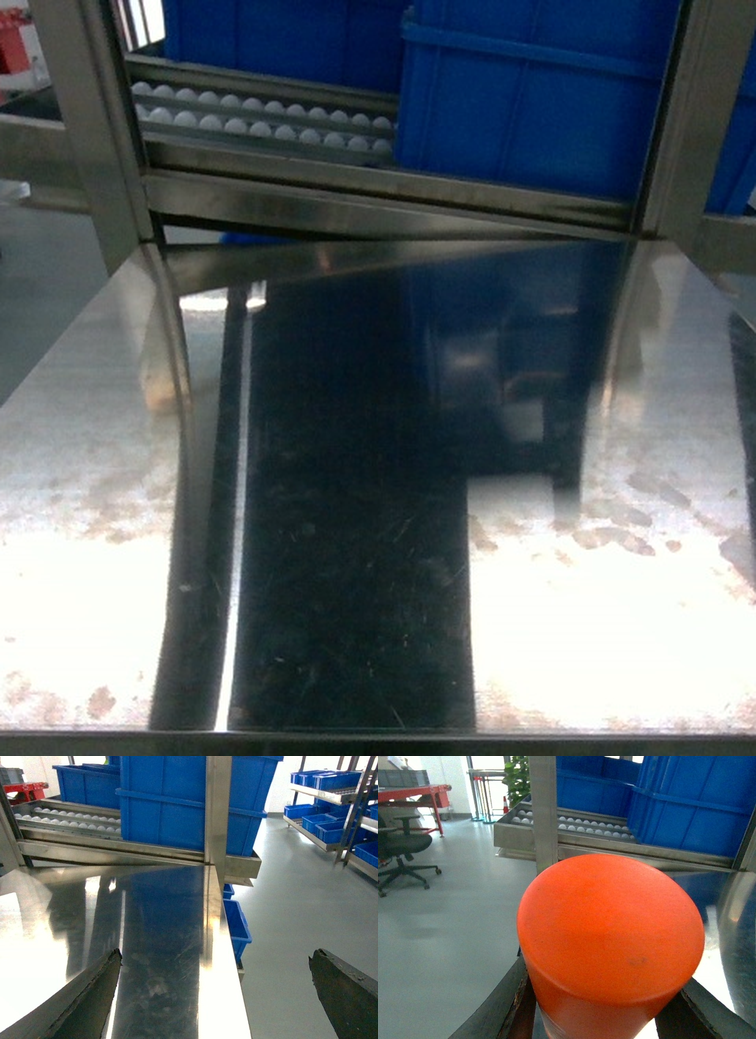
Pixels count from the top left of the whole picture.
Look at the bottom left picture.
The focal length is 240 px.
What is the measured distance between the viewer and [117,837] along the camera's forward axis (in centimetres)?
89.6

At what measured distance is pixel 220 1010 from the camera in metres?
0.309

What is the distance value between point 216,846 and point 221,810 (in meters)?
0.105

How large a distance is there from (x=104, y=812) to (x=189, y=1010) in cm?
109.9

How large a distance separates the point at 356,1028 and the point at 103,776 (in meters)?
1.309

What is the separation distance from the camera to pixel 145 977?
0.358 meters

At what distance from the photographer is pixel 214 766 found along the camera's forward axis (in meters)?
0.607

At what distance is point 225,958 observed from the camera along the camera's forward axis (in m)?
0.392

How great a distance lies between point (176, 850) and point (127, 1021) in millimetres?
583

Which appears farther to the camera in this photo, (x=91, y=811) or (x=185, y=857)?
(x=91, y=811)

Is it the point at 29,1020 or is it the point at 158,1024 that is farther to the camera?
the point at 158,1024

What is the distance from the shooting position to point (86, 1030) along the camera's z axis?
0.078m

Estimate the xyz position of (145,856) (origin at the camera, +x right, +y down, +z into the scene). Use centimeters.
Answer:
(-15.8, -15.3, 77.5)

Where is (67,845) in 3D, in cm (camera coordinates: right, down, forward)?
(-40.1, -18.0, 74.7)

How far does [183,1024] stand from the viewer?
0.292 metres

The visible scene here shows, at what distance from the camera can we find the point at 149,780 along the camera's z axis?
71.5cm

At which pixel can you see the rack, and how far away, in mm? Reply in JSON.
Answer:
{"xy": [65, 821], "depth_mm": 950}

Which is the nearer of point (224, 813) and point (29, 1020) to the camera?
point (29, 1020)
